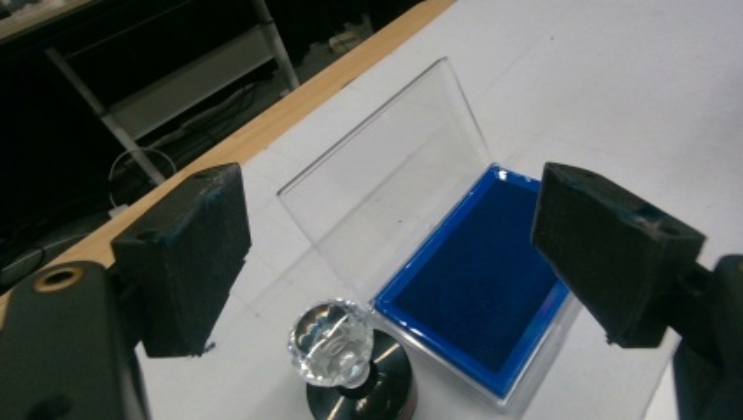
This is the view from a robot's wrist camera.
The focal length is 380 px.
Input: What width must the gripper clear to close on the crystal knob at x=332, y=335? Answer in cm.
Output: Roughly 3.2 cm.
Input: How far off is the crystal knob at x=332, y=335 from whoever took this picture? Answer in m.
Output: It's roughly 0.145 m from the lens.
